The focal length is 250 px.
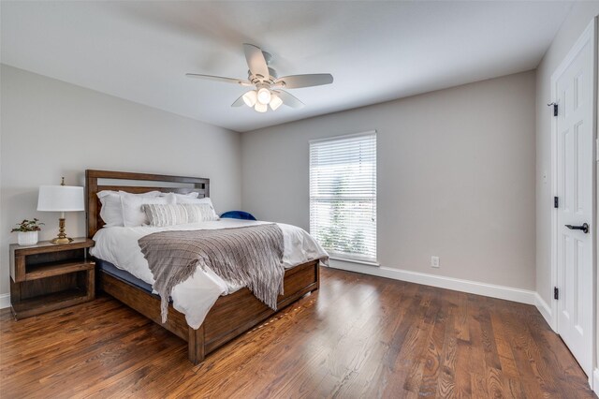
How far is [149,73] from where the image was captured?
2.70 m

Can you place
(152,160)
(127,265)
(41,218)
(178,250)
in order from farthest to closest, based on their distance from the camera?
(152,160), (41,218), (127,265), (178,250)

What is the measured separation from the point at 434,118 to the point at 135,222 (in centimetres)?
389

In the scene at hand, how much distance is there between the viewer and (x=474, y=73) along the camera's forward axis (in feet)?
8.80

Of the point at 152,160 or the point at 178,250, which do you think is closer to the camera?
the point at 178,250

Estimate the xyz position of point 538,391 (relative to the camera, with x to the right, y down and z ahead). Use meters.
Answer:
(1.39, 1.12, 1.45)

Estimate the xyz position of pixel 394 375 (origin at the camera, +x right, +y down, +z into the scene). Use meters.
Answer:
(0.61, 1.12, 1.59)

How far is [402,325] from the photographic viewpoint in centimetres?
219

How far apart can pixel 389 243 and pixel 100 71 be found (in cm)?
401

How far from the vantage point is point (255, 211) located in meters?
4.92

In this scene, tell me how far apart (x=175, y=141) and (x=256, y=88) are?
2.33 m

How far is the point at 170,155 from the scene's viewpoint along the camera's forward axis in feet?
13.0

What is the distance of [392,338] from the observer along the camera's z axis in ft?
6.52

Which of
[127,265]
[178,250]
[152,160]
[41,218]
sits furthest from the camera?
[152,160]

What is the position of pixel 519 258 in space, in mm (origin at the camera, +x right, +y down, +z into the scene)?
(2369, 629, 2668)

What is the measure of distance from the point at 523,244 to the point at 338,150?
2.52m

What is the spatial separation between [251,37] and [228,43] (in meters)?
0.22

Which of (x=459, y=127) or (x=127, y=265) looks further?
(x=459, y=127)

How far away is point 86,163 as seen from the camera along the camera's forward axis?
310 cm

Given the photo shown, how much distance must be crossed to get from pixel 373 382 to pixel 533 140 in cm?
286

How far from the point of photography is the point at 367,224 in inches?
144

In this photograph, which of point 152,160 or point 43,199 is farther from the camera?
point 152,160

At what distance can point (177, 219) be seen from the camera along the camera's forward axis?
123 inches
